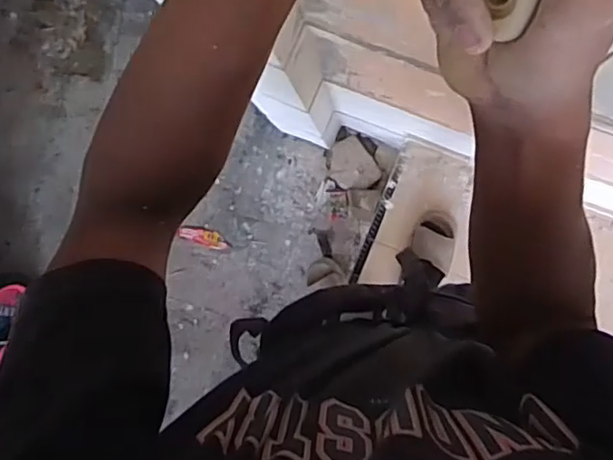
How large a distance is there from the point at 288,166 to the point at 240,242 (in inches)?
11.22

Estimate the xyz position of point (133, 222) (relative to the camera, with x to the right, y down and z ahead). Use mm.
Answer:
(-97, -4, 341)

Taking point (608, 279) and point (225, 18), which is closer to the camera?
point (225, 18)

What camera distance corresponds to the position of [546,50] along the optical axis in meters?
0.212

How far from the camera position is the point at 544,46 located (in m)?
0.211

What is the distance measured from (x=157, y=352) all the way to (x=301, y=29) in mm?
646

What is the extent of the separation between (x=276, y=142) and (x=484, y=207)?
59.92 inches

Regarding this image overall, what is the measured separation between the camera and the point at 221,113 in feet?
1.007

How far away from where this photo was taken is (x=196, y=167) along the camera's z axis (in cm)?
34.0

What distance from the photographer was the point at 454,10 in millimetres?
214

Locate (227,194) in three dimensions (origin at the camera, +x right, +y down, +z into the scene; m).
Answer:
(-0.246, -0.112, 1.895)

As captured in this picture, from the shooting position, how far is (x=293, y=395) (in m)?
0.346

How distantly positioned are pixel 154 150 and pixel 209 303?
65.32 inches

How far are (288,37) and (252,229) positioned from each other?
3.593 feet

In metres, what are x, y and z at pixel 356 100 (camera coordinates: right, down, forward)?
(0.146, -0.378, 1.780)

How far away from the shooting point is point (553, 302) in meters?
0.377

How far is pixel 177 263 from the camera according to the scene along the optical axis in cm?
193.0

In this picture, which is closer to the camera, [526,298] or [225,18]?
[225,18]

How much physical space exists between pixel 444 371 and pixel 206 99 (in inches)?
9.77

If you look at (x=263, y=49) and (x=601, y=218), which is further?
(x=601, y=218)

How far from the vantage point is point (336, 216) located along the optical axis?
184.6 cm

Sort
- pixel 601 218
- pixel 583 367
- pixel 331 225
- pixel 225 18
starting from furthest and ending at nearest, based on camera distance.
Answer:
pixel 331 225, pixel 601 218, pixel 583 367, pixel 225 18

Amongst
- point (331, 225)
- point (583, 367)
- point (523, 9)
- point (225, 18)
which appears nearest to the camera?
point (523, 9)
